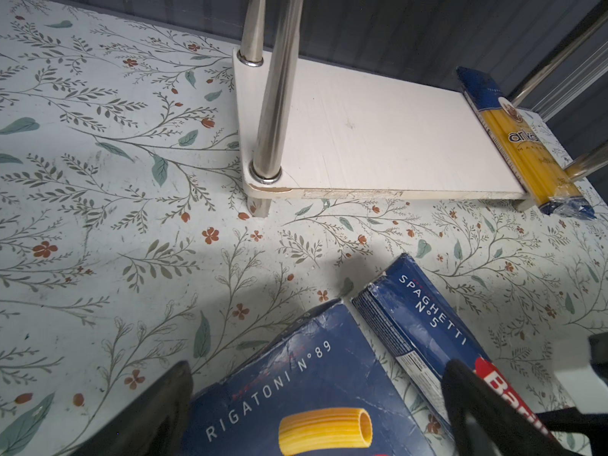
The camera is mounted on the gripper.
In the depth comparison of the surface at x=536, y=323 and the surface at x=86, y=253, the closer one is the surface at x=86, y=253.
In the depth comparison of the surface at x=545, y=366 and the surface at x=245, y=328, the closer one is the surface at x=245, y=328.
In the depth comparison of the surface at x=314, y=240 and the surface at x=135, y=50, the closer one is the surface at x=314, y=240.
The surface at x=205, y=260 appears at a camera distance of 0.25 metres.
